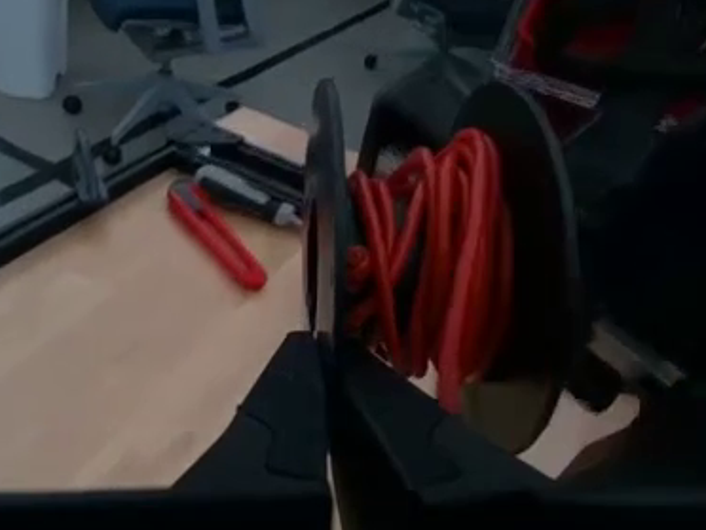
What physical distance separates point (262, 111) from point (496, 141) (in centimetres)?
258.1

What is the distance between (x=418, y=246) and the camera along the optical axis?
11.5cm

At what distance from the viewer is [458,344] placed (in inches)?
4.29

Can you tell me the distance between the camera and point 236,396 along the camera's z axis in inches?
16.04

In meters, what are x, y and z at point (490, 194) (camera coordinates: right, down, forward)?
(0.024, -0.013, 0.115)

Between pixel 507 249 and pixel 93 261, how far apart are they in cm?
43.0

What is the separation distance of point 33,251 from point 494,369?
44.6 cm

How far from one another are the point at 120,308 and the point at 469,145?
1.245 ft

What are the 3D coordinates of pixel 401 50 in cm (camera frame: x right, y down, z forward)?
(26.8, -122.6, 355.9)

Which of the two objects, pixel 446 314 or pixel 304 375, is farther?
pixel 446 314

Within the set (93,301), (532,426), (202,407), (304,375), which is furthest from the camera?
(93,301)

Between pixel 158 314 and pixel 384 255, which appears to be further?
pixel 158 314

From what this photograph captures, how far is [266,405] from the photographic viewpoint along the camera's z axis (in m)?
0.076

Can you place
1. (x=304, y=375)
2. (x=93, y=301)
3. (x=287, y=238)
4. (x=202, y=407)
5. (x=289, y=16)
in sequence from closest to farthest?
(x=304, y=375), (x=202, y=407), (x=93, y=301), (x=287, y=238), (x=289, y=16)

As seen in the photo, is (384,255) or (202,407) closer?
(384,255)

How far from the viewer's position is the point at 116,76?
8.186 feet

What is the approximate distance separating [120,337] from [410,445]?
15.48 inches

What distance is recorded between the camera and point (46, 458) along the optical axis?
0.336 m

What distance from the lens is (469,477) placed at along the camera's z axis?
0.062 metres

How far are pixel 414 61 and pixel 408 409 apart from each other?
3.561m

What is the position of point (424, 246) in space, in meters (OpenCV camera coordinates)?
(0.013, -0.003, 0.114)

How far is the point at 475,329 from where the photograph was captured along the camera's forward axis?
112 millimetres

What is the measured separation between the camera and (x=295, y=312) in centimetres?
48.7
